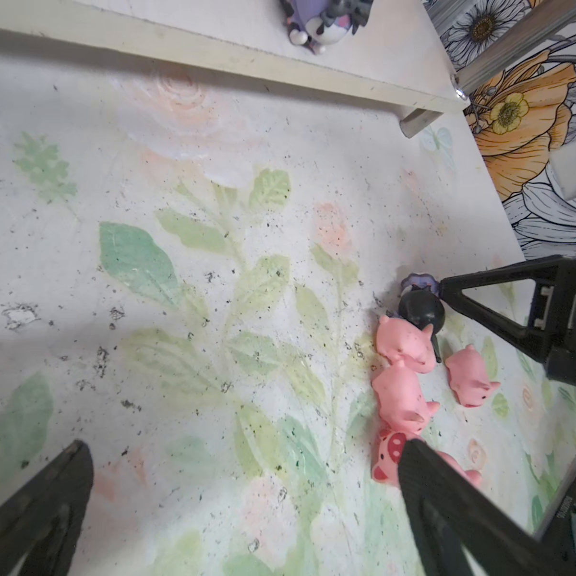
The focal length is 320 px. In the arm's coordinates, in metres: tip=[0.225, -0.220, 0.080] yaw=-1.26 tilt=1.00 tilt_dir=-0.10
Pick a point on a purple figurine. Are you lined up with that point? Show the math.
Purple figurine: at (319, 20)
Going straight down, the gripper lands at: (164, 453)
Error right in the picture ~ 0.033 m
Error up in the picture ~ 0.193 m
Picture right, in the arm's axes = (cos(yaw), sin(yaw)) = (cos(-1.26), sin(-1.26)) = (0.306, -0.952)
Picture up, in the arm's axes = (-sin(yaw), cos(yaw)) = (0.952, 0.306)
Move = error right * picture right + error up * picture up = 0.033 * (0.306, -0.952) + 0.193 * (0.952, 0.306) = (0.194, 0.028) m
Goal = tip + move = (0.225, -0.220) + (0.194, 0.028) = (0.419, -0.192) m
Length of the move = sqrt(0.194**2 + 0.028**2) = 0.196 m
Lined up (within 0.02 m)? 0.196 >= 0.02, so no
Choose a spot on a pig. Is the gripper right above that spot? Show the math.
Pig: at (473, 387)
Going straight down, the gripper lands at: (164, 453)
Error right in the picture ~ 0.259 m
Error up in the picture ~ 0.039 m
Picture right, in the arm's axes = (cos(yaw), sin(yaw)) = (cos(-1.26), sin(-1.26)) = (0.306, -0.952)
Picture up, in the arm's axes = (-sin(yaw), cos(yaw)) = (0.952, 0.306)
Move = error right * picture right + error up * picture up = 0.259 * (0.306, -0.952) + 0.039 * (0.952, 0.306) = (0.116, -0.235) m
Goal = tip + move = (0.225, -0.220) + (0.116, -0.235) = (0.341, -0.455) m
Length of the move = sqrt(0.116**2 + (-0.235)**2) = 0.262 m
Lined up (within 0.02 m)? 0.262 >= 0.02, so no
